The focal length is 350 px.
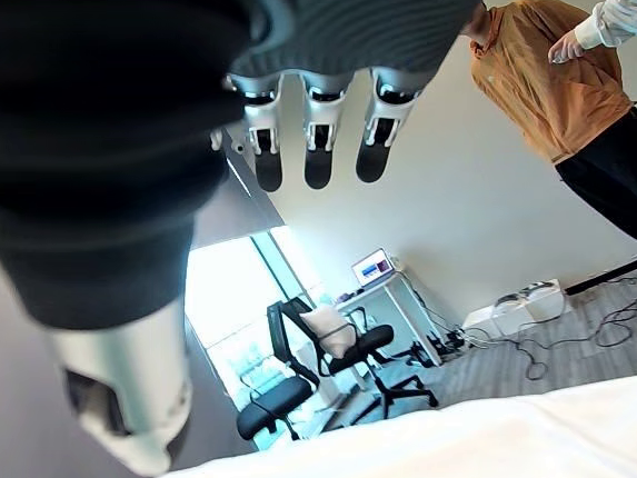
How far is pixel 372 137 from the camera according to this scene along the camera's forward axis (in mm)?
167

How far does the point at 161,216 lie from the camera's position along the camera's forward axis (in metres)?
0.064

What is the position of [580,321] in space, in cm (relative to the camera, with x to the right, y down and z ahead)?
(172.4, 54.7, 230.4)

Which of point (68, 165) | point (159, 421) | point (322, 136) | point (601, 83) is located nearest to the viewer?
point (68, 165)

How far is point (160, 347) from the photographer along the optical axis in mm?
80

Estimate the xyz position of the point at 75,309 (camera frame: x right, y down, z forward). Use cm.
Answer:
(-4.7, 1.4, 6.6)

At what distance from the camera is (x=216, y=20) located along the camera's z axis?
5.5 cm

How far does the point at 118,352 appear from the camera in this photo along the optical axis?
0.074 m

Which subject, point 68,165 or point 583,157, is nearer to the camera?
point 68,165

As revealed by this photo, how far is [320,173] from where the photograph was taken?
20.4 cm

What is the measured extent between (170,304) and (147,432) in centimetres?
4.0

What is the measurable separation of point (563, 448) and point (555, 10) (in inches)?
59.37

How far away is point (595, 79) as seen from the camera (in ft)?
4.006

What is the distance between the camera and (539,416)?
35.9cm

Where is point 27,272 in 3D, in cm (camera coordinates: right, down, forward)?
(-5.3, 0.6, 6.3)

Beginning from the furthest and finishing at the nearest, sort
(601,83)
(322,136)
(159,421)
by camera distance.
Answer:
1. (601,83)
2. (322,136)
3. (159,421)

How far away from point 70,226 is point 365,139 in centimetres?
13.8

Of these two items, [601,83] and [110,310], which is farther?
[601,83]

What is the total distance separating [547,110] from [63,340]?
5.254 feet

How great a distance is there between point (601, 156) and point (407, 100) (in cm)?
150.0

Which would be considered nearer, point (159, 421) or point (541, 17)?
point (159, 421)

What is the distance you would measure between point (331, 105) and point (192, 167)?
0.357 feet

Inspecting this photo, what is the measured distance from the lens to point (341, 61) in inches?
3.06
